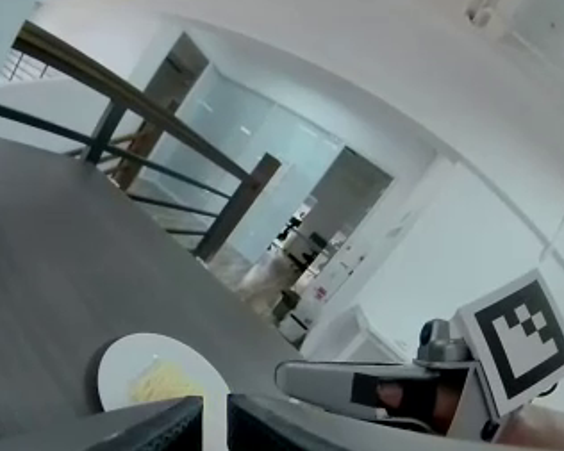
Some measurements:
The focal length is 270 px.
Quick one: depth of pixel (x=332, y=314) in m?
Its depth is about 2.45 m.
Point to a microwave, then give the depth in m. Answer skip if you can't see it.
skip
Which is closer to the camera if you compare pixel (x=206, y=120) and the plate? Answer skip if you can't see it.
The plate, by the look of it.
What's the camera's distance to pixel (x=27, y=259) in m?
The camera is 0.23 m from pixel (x=27, y=259).
